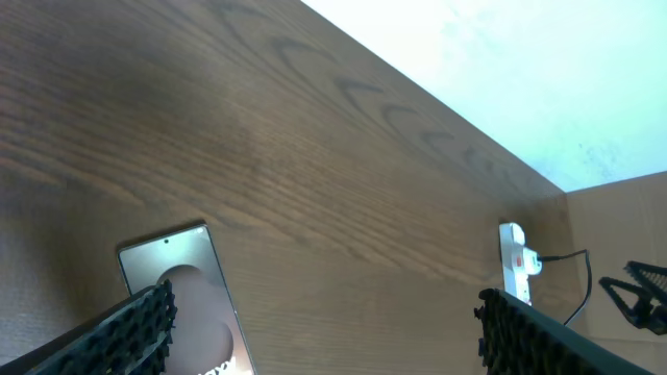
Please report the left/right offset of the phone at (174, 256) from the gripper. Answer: 14.8 centimetres left
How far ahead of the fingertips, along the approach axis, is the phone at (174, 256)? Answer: around 17.9 centimetres
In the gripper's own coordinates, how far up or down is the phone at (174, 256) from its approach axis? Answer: 12.0 centimetres down
